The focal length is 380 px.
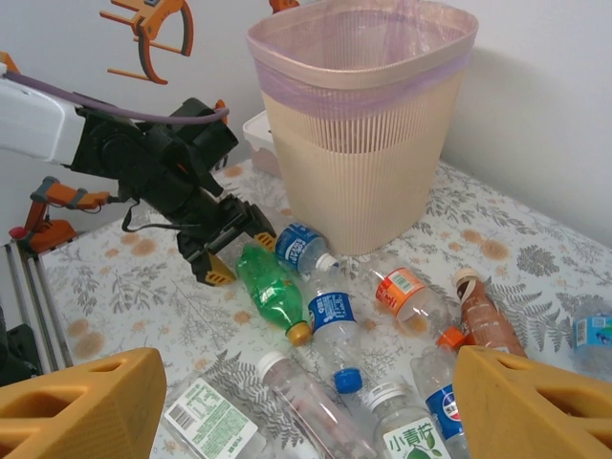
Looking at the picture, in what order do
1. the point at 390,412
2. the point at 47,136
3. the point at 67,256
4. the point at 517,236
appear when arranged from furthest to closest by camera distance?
the point at 67,256 → the point at 517,236 → the point at 390,412 → the point at 47,136

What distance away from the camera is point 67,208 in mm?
706

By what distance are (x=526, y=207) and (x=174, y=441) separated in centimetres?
63.0

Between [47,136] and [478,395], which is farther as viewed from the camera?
[47,136]

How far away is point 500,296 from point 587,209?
24.6 centimetres

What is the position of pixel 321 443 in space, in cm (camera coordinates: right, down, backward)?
(1.4, 21.0, -36.7)

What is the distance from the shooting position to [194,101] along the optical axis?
1.380 feet

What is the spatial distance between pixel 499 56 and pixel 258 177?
1.557 ft

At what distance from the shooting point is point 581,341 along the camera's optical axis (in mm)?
422

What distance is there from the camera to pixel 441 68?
40.4 centimetres

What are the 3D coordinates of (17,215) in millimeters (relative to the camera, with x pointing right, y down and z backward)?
(-511, -23, -659)

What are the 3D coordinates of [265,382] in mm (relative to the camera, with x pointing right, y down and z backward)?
(-47, 172, -420)

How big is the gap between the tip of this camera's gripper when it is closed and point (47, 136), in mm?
333

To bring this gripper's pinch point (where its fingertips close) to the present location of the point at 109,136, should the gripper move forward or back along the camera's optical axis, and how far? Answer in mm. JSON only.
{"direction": "forward", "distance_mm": 252}

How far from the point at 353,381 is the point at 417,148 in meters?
0.290

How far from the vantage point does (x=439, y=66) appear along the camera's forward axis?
0.400m

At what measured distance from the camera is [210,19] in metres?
0.683

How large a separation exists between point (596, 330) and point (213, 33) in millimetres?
746

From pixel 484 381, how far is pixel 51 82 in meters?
0.721

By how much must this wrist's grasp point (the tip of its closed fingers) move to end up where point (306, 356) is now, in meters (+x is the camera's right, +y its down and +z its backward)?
(-0.001, 0.128, -0.385)

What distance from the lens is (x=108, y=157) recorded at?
13.84 inches

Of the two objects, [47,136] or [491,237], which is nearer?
[47,136]

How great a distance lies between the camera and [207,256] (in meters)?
0.487

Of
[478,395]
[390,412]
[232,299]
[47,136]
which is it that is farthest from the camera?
[232,299]

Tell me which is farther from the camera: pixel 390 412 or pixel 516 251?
pixel 516 251

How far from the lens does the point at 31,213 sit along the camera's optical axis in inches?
26.43

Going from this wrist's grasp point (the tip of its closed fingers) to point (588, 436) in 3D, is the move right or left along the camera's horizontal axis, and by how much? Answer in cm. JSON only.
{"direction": "right", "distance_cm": 4.1}
